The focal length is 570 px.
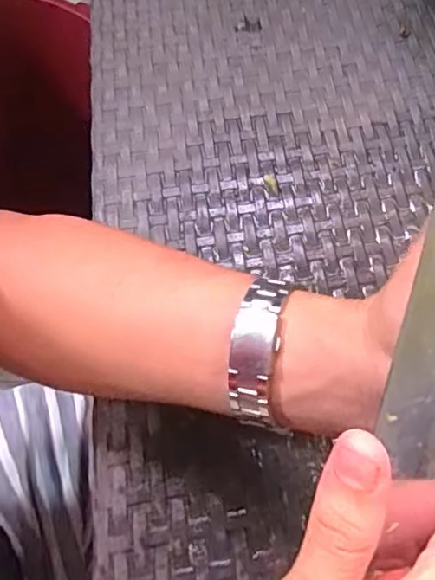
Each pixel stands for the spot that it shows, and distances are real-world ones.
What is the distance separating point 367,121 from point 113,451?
274 millimetres

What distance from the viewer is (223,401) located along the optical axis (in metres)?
0.265

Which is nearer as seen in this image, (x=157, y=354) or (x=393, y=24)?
(x=157, y=354)

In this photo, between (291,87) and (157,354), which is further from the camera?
(291,87)

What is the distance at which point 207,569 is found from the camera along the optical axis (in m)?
0.324

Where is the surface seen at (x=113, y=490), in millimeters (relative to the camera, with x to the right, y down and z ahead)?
(-53, 98, 337)

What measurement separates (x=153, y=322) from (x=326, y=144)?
20.4 cm

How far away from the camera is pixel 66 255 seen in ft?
0.991

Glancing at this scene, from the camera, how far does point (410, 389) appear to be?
0.196m

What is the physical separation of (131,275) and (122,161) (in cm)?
14.4

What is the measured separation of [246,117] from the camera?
407 mm

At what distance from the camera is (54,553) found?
1.650ft

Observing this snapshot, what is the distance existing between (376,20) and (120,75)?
0.215 meters

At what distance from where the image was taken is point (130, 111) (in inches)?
16.26

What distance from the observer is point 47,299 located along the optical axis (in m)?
0.293

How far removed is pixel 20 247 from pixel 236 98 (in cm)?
19.8

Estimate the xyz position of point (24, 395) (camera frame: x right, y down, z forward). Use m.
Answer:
(-0.166, 0.081, 0.551)

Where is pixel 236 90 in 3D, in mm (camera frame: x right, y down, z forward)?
(15, -157, 416)

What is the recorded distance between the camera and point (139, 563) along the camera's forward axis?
1.070 ft

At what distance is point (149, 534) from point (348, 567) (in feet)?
0.524
